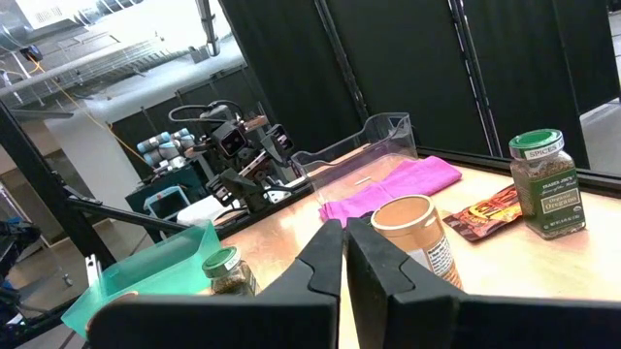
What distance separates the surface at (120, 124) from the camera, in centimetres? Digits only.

460.7

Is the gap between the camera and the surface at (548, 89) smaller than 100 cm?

Nope.

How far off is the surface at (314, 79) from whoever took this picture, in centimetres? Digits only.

147.8

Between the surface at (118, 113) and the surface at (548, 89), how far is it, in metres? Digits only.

5.170

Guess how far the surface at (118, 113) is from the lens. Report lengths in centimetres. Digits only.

468.4

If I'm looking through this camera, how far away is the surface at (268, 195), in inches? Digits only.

31.3

